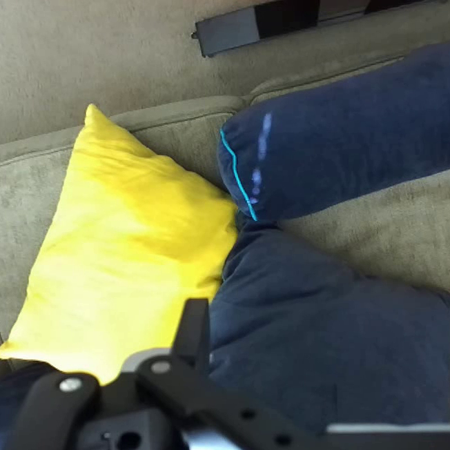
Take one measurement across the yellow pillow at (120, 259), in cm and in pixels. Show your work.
True size ≈ 28.4 cm
Edges: (47, 232), (213, 293)
Apparent size = √((213 - 47)² + (293 - 232)²) = 177 px
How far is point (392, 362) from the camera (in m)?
0.675
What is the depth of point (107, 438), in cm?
11.1
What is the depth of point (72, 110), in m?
1.297
